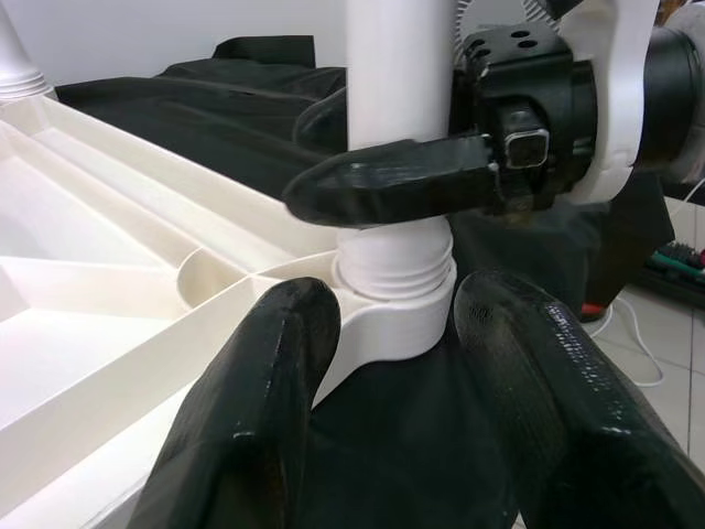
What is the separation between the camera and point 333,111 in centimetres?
19.1

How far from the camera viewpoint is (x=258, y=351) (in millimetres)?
66

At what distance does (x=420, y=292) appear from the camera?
19.9cm

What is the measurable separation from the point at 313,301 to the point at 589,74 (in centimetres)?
10.5

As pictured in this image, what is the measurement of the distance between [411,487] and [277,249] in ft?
0.453

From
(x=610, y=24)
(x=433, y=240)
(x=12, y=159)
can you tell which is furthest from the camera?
(x=12, y=159)

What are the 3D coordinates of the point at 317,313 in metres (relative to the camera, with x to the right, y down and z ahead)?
(-0.008, 0.011, 0.089)

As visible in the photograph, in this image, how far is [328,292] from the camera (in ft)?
0.328

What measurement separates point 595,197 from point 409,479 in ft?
0.390

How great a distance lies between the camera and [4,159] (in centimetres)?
36.7

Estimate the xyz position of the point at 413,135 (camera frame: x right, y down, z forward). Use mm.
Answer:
(20, -44, 157)

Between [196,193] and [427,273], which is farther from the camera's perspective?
[196,193]

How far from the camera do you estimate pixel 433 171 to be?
0.451 ft

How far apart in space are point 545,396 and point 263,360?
4.0cm

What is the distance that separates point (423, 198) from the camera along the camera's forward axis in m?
0.141

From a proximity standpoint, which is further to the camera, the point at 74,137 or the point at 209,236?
the point at 74,137

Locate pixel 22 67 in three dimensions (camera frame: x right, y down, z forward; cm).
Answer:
(-32.8, -18.8, 43.7)

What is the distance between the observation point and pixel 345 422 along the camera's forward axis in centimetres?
18.2

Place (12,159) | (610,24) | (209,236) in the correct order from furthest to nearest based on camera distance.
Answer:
(12,159) > (209,236) > (610,24)

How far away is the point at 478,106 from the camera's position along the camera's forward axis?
138mm

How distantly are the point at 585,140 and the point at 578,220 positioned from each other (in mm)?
180

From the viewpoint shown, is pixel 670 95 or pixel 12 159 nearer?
pixel 670 95

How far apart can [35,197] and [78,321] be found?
0.484 ft
